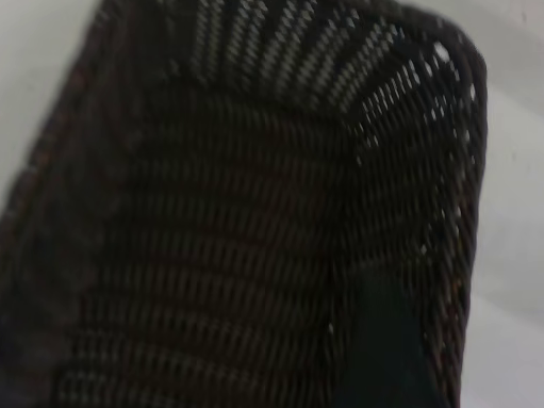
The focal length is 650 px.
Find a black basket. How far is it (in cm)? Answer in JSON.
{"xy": [223, 229], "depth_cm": 38.7}
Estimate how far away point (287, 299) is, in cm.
38.0
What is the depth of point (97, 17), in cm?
32.0
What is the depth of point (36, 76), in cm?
41.7
